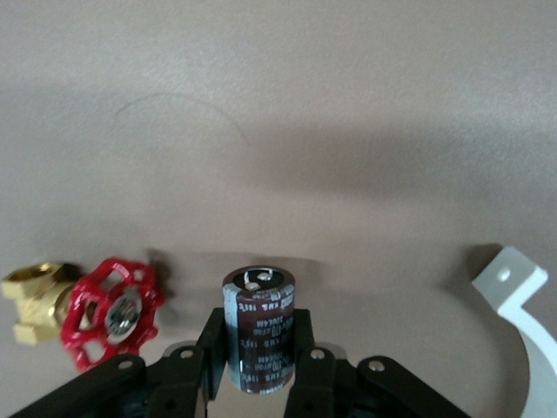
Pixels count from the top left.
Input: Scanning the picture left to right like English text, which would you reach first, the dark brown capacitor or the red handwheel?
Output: the red handwheel
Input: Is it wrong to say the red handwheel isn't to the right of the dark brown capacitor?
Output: no
